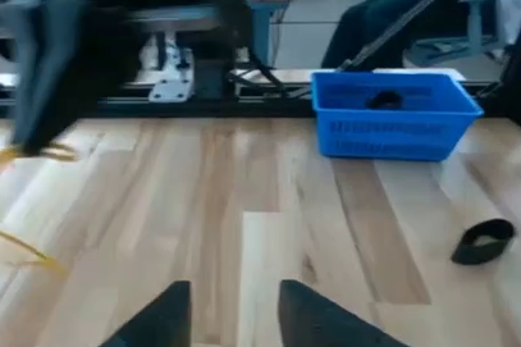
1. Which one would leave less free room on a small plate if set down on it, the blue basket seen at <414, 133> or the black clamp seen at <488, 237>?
the blue basket
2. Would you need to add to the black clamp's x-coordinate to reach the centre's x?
no
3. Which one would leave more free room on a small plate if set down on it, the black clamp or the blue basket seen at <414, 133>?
the black clamp
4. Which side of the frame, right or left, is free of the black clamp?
left
